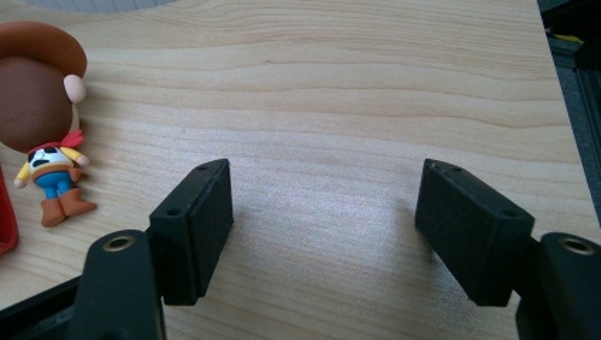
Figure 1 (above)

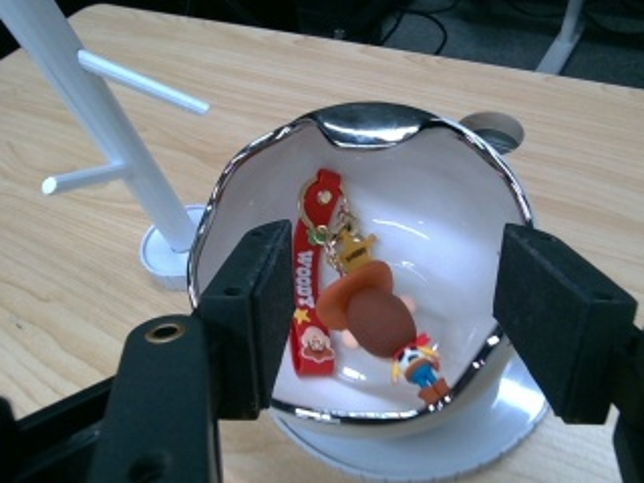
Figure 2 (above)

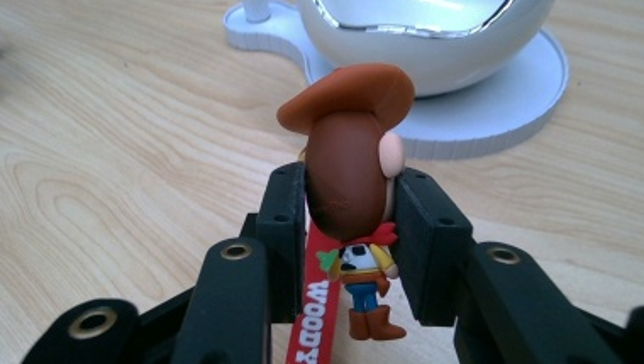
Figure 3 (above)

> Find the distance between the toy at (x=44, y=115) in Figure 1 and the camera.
Roughly 104 mm.
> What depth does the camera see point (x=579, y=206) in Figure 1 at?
Roughly 109 mm.
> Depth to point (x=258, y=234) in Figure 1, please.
Roughly 104 mm.
